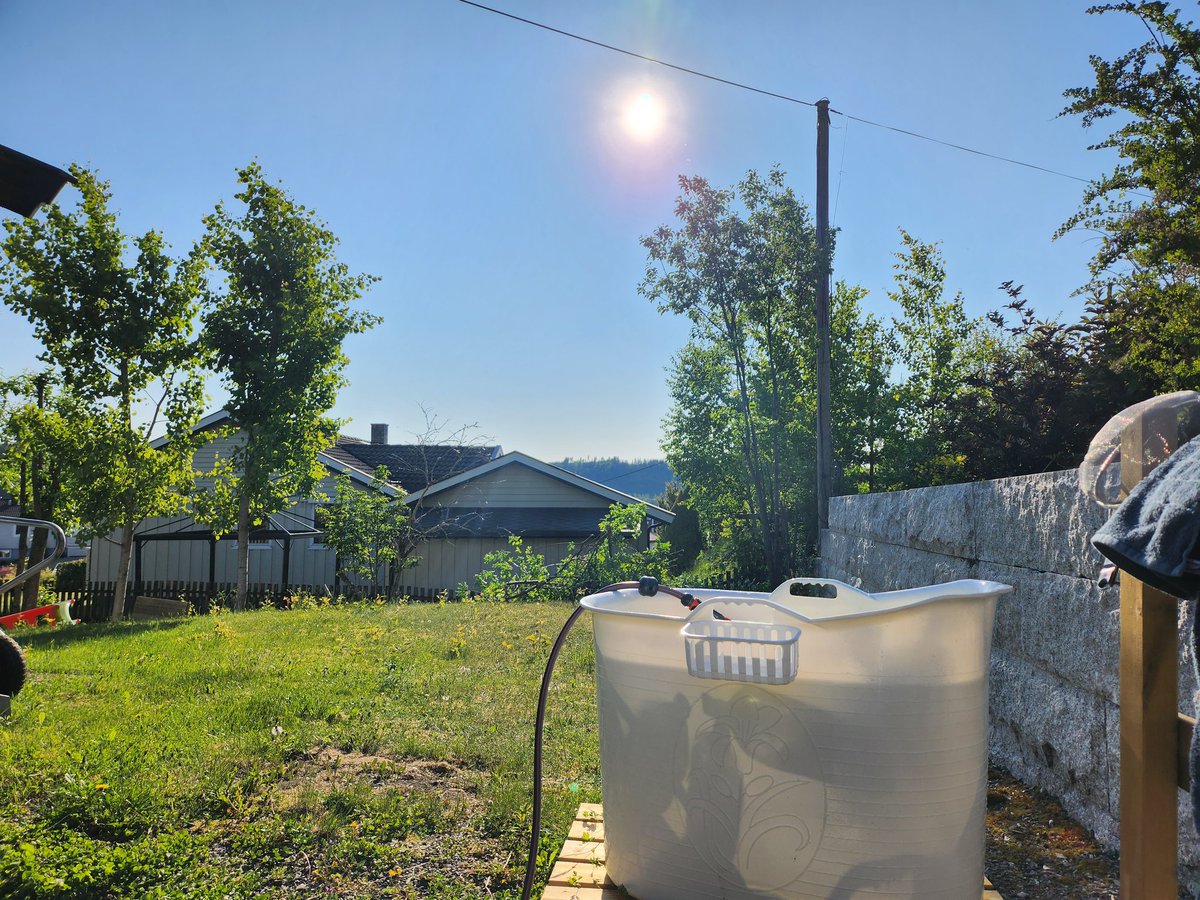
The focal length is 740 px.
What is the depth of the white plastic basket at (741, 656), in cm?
161.4
